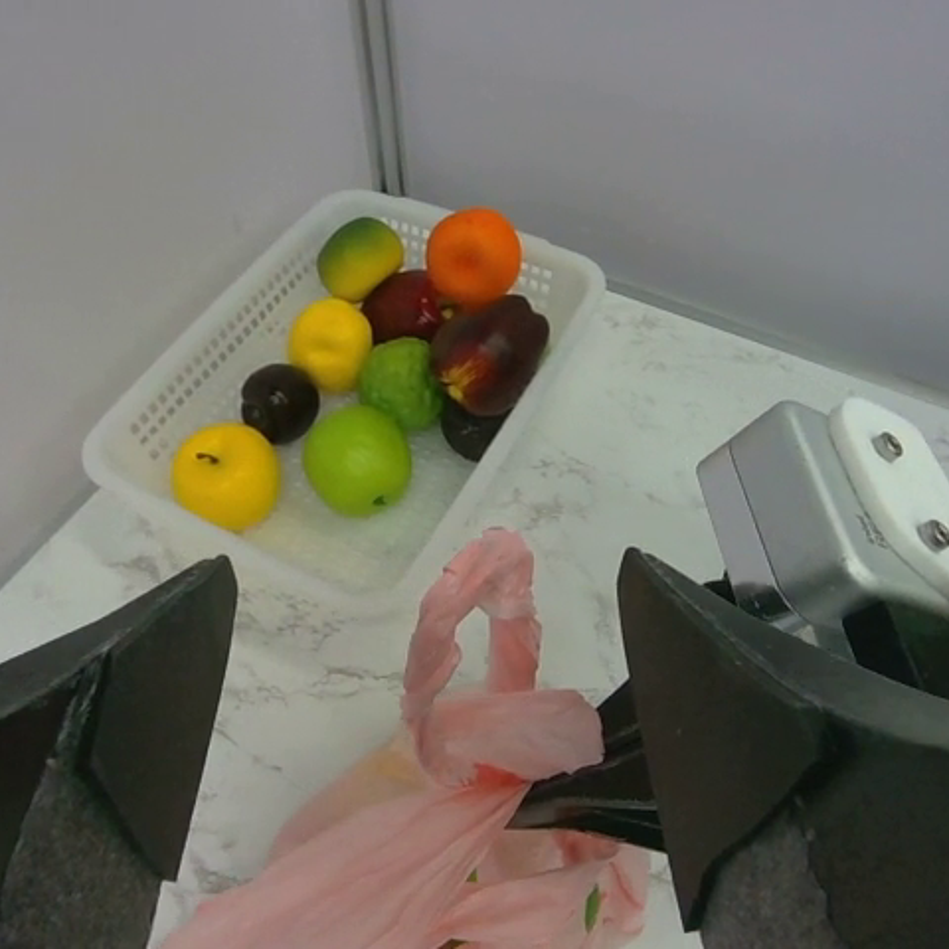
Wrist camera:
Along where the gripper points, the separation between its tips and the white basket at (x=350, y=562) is 24 centimeters.
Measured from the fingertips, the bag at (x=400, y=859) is 13 centimeters away.
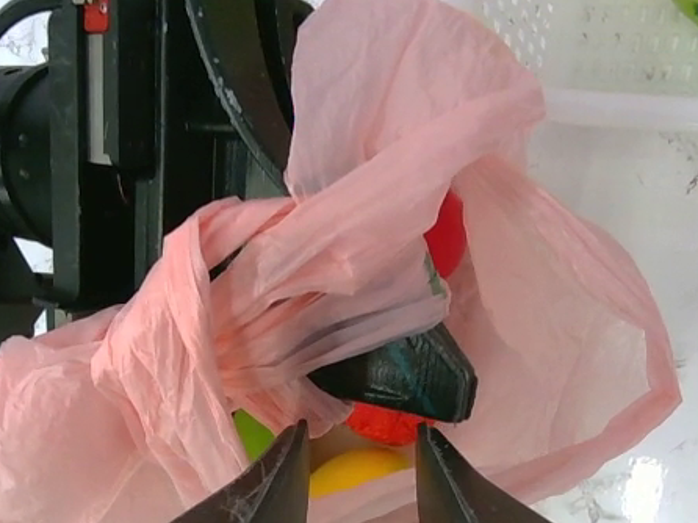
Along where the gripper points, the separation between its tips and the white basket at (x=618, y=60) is 26 centimeters.
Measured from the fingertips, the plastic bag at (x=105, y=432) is 7 centimeters away.
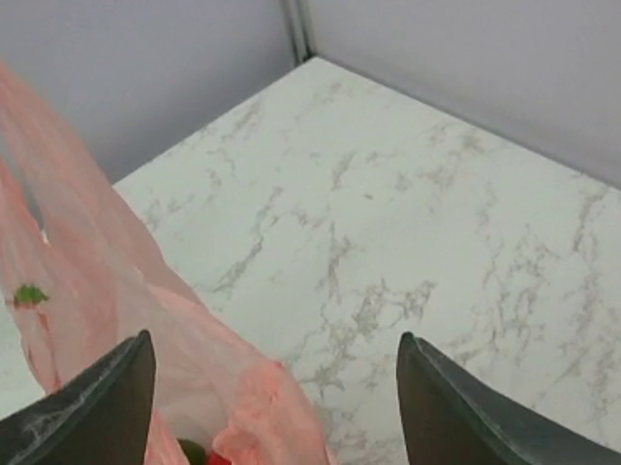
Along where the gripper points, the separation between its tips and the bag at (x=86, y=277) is 13 centimeters.
